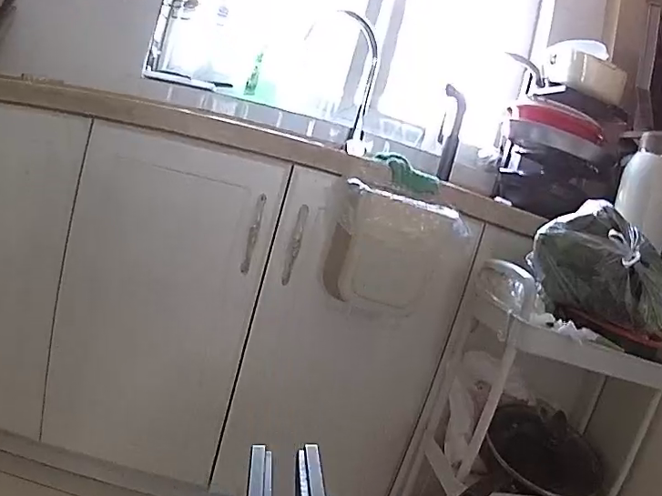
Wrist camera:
Which way should someone move the white rack trolley so it appears centred left-to-right in the photo, with the camera unchanged?
Answer: Left
Taking the kitchen cabinets at pixel (x=143, y=295) as the fixed target, in which direction, right or left, must the white rack trolley travel within the frame?
Answer: Left
Does the width of the kitchen cabinets at pixel (x=143, y=295) fall short of 470 mm? Return a boolean.
Answer: True
